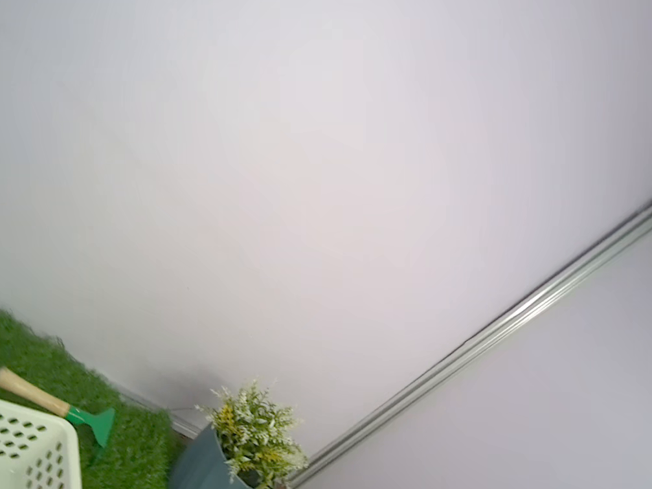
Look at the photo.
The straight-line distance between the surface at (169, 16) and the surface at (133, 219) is 22.2cm.
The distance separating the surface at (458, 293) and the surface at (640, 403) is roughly 30.3cm.
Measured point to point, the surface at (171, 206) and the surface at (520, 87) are 48.7cm apart.
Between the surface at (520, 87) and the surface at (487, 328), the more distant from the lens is the surface at (487, 328).
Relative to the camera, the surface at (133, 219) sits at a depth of 55.7cm.
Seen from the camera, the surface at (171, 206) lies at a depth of 56.8cm.
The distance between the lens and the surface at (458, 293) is 80.3cm.
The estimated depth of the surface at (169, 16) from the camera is 48.2cm.
